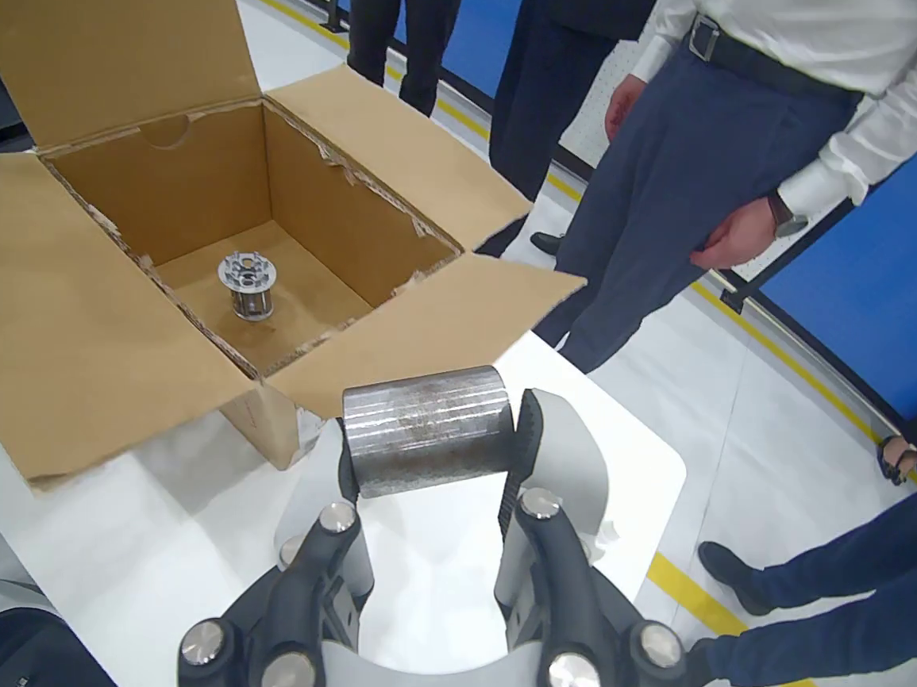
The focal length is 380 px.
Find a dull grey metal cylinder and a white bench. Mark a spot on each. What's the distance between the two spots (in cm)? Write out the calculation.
Dull grey metal cylinder: pixel (420, 430), depth: about 11.3 cm
White bench: pixel (150, 531), depth: about 32.0 cm
Gap across the image: about 27.1 cm
Depth gap = 32.0 - 11.3 = 20.7 cm
Distance = sqrt(gap across the image^2 + depth gap^2) = sqrt(27.1^2 + 20.7^2) = 34.1 cm
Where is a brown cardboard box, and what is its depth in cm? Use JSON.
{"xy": [56, 301], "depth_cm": 20.7}
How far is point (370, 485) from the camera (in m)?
0.115
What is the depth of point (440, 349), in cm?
24.0
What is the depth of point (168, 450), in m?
0.353
